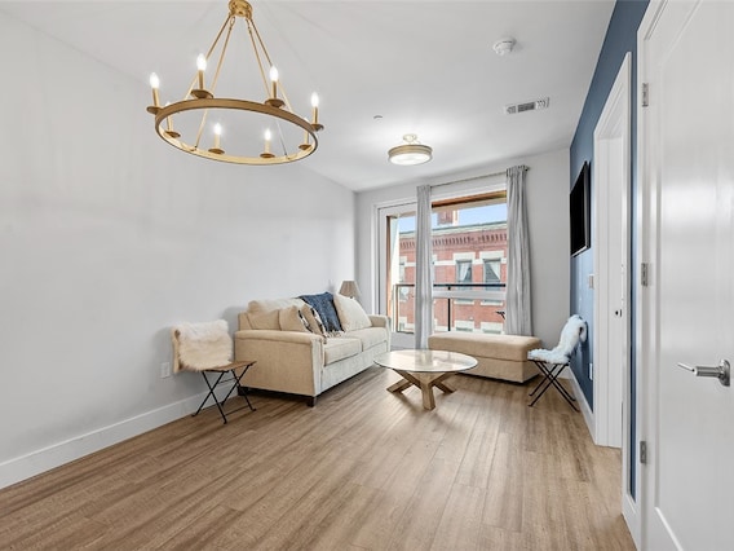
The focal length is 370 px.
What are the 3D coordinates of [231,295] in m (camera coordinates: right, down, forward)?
(-1.36, 0.20, 3.73)

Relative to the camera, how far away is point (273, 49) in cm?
244

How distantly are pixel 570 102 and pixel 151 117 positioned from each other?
3.49m

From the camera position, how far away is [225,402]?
349 centimetres

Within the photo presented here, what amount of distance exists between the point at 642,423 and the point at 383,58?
2.56 meters

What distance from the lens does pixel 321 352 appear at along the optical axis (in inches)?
136

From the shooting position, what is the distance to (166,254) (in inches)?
120

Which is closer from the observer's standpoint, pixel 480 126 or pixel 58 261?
pixel 58 261

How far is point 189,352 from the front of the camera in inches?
120

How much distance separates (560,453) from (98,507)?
270cm

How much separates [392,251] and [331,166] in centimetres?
187

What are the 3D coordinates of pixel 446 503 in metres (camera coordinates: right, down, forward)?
(0.41, 1.17, 1.91)

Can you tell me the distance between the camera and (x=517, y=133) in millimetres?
3922

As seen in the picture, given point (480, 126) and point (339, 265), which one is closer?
point (480, 126)

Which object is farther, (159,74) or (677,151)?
(159,74)

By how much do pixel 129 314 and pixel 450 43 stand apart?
2939 millimetres

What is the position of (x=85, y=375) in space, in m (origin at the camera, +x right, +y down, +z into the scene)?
(-1.88, 0.67, 2.47)

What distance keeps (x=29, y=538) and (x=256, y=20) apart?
2869 millimetres

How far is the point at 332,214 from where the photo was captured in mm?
5579

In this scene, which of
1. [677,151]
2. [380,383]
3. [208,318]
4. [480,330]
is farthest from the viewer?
[480,330]

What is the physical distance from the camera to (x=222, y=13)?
2117 millimetres

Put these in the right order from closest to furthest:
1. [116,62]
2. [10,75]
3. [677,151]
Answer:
[677,151], [10,75], [116,62]

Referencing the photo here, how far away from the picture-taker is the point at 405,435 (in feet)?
9.03
